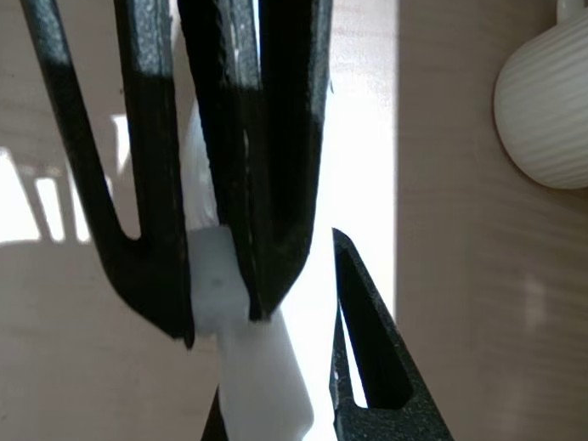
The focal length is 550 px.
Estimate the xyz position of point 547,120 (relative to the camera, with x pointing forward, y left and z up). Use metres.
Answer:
(0.294, -0.130, 0.051)

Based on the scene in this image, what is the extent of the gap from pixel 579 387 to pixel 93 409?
0.259 m

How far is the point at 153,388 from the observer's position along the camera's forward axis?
0.743 ft

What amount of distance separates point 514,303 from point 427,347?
63mm

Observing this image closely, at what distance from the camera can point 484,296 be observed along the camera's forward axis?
0.304 m

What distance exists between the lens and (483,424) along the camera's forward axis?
28.3cm

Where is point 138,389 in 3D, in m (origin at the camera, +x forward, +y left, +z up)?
(0.224, 0.066, -0.072)

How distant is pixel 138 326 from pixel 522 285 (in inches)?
8.41

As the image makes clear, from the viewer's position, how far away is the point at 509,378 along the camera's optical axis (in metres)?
0.297

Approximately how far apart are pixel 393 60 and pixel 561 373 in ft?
0.647

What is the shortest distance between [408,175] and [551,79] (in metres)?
0.085

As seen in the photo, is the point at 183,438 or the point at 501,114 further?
the point at 501,114

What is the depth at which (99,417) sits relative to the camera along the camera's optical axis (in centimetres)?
21.6

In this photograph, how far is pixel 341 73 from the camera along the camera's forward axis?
29.7 centimetres

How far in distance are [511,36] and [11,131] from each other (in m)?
0.288

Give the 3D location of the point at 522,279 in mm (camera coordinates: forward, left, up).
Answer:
(316, -129, -34)

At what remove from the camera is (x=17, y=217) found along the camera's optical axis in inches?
8.87

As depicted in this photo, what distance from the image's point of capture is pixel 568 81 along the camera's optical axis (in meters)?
0.283

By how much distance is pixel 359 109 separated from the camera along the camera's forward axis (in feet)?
0.977

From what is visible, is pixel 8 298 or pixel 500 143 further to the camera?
pixel 500 143
